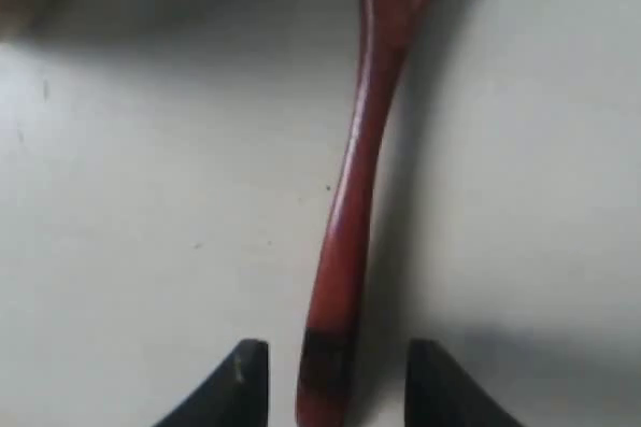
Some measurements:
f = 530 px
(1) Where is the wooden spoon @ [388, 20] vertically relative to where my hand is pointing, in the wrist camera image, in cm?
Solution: 7.5 centimetres up.
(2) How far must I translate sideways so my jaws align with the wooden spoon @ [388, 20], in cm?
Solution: 1.0 centimetres to the right.
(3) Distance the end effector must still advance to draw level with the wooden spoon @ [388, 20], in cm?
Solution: 1.7 centimetres.
